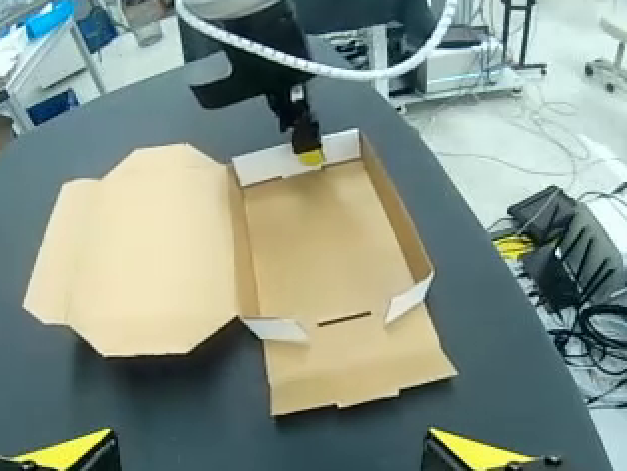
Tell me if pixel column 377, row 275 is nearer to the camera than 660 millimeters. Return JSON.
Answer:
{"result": true}
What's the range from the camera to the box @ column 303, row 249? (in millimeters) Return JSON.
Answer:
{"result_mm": 401}
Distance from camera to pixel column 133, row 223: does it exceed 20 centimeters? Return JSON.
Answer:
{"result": true}
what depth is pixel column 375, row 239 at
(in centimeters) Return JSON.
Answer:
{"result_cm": 40.0}
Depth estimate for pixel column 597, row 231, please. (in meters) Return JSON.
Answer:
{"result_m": 0.943}
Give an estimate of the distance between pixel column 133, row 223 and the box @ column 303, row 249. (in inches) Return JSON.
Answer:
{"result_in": 6.5}
